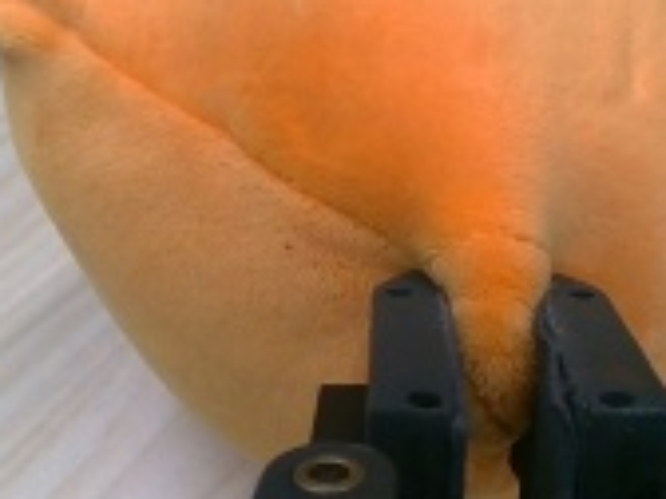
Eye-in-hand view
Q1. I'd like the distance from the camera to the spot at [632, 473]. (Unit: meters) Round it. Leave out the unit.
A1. 0.07

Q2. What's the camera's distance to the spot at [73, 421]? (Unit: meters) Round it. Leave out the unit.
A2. 0.19

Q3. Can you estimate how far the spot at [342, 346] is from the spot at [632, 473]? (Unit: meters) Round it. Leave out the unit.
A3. 0.05

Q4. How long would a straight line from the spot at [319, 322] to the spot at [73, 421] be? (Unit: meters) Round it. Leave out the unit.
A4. 0.10

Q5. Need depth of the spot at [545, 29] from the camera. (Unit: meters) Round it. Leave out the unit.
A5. 0.12

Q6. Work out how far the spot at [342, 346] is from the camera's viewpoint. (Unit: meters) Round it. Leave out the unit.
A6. 0.12

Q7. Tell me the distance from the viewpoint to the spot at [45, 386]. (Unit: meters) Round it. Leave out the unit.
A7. 0.20

